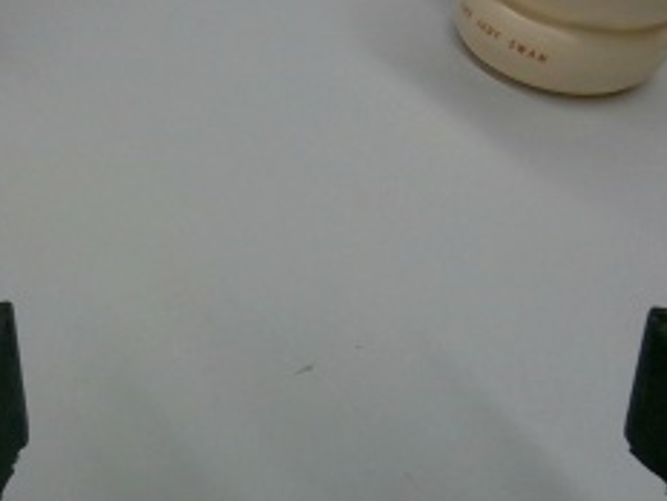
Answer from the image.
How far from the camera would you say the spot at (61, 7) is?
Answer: About 30.7cm.
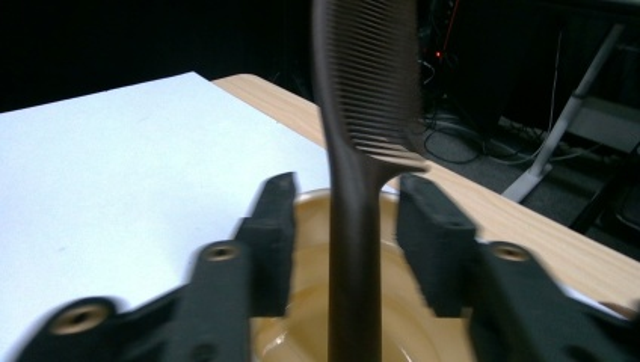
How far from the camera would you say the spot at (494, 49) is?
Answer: About 138.0cm.
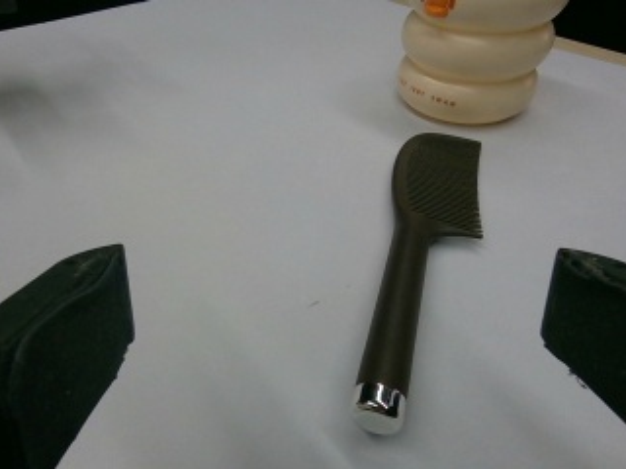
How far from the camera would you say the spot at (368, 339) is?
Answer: About 16.9cm.
